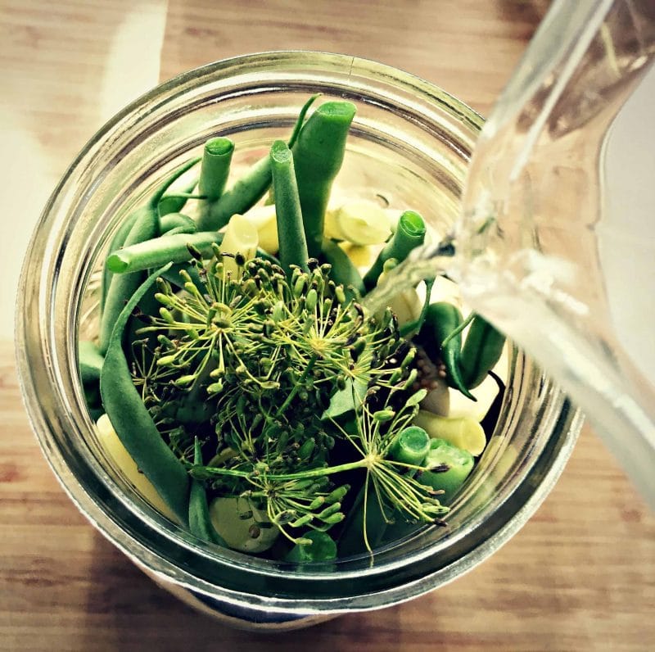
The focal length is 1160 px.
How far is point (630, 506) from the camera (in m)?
0.239
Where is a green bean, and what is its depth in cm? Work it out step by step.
Pixel: (139, 417)
Endpoints: (119, 314), (181, 520)
Apparent size = √((181 − 119)² + (520 − 314)²) = 215 px
True size ≈ 3.2 cm
Distance from the camera = focal length × true size ÷ apparent size = 1160 × 3.2 ÷ 215 = 17.3 cm
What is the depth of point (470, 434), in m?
0.187
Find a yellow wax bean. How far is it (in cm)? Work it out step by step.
Pixel: (129, 466)
Endpoints: (97, 420), (174, 522)
Apparent size = √((174 − 97)² + (522 − 420)²) = 128 px
True size ≈ 2.0 cm
Distance from the camera = focal length × true size ÷ apparent size = 1160 × 2.0 ÷ 128 = 18.1 cm
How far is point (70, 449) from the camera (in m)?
0.169
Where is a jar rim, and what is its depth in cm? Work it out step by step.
Pixel: (44, 357)
Endpoints: (151, 91), (331, 611)
Apparent size = √((331 − 151)² + (611 − 91)²) = 550 px
True size ≈ 8.3 cm
Distance from the camera = focal length × true size ÷ apparent size = 1160 × 8.3 ÷ 550 = 17.5 cm
